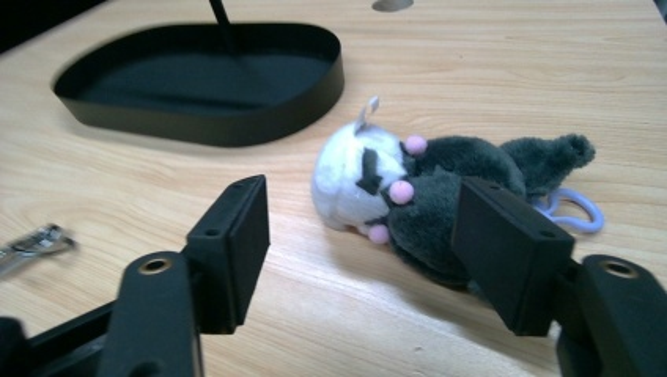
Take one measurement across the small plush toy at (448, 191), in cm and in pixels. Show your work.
Physical size ~ 6.7 cm
Opposite edges: (432, 279), (458, 137)
Size in pixels = sqrt((458 - 432)**2 + (279 - 137)**2) = 144 px
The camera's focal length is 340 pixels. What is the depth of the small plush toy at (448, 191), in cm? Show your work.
Depth = focal length * physical size / size in pixels = 340 * 6.7 / 144 = 15.8 cm
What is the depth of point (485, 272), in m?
0.09
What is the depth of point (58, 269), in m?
0.21
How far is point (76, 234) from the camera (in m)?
0.22
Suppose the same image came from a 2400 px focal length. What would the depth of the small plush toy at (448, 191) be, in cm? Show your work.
Depth = focal length * physical size / size in pixels = 2400 * 6.7 / 144 = 111.7 cm
